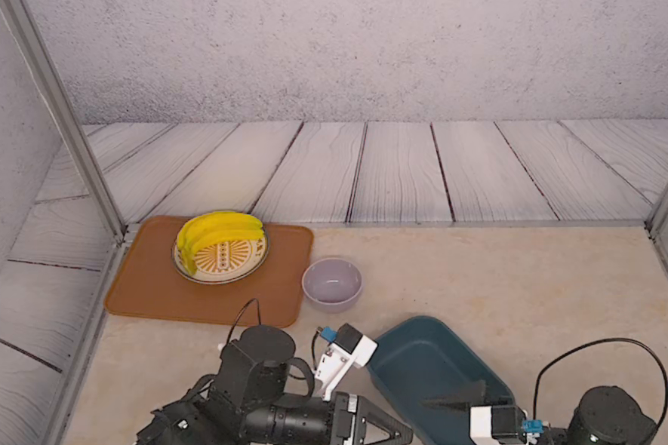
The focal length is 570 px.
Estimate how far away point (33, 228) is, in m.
0.960
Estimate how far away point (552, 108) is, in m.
1.053
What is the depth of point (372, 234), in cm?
123.1
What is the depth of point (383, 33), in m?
0.950
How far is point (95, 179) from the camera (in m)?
1.145
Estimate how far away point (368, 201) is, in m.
1.227
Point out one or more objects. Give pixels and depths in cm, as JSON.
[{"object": "lilac plastic bowl", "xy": [331, 283], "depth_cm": 109.3}, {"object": "yellow banana bunch", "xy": [201, 228], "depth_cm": 115.1}, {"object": "brown rectangular mat", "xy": [148, 277], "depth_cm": 113.8}, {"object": "patterned round plate", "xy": [228, 263], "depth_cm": 115.9}]
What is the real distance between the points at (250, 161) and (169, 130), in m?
0.163
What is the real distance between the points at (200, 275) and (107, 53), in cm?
42.6
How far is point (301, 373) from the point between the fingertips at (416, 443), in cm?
16.9
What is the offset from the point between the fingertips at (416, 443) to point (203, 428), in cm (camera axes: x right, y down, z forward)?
-21.1, -4.0, -8.7
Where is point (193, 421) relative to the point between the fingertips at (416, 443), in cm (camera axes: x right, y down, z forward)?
-22.1, -4.7, -8.4
